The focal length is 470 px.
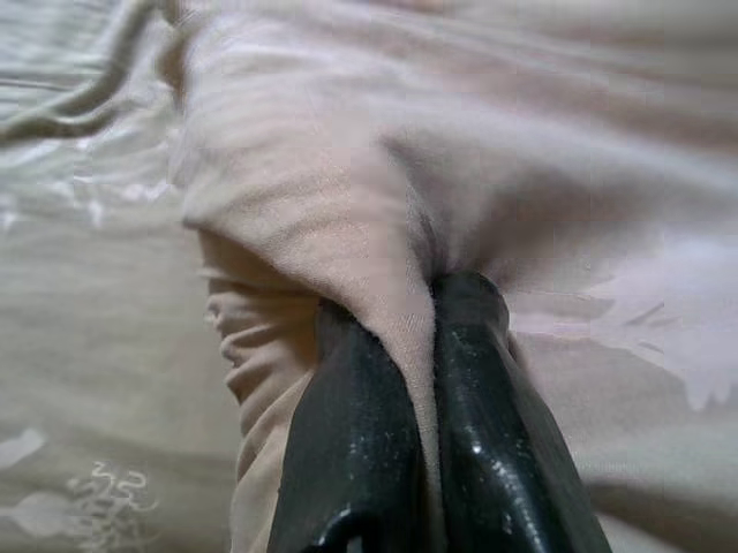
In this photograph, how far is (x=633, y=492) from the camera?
0.249ft

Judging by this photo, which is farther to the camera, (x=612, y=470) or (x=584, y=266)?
(x=584, y=266)

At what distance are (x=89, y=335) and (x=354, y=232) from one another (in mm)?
274

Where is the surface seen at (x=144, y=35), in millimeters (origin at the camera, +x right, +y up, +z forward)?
(-190, 204, 384)

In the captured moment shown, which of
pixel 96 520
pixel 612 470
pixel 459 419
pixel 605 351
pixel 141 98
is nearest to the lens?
pixel 459 419

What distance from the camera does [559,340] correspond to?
0.100 metres

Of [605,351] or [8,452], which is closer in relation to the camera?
[605,351]

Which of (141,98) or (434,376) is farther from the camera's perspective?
(141,98)

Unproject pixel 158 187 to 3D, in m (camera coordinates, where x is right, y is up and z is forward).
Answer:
(-0.154, 0.065, 0.332)

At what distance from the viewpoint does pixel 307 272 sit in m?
0.076

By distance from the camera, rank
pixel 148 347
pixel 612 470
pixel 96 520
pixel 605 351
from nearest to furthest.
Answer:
1. pixel 612 470
2. pixel 605 351
3. pixel 96 520
4. pixel 148 347

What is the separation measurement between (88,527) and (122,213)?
19.5cm

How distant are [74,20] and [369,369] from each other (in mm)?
463

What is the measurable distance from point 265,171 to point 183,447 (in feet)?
0.721

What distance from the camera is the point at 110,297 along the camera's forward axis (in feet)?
0.977

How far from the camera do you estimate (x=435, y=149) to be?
0.342 feet

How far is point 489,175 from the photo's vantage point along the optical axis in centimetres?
10.2

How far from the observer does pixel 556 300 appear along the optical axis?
0.106 metres

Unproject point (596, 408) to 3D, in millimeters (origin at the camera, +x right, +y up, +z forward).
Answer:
(44, -25, 89)

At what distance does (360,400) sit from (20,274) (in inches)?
13.06

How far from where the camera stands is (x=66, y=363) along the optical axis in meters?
0.279

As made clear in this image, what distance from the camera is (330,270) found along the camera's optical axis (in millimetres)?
73

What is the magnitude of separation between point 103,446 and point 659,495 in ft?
0.904
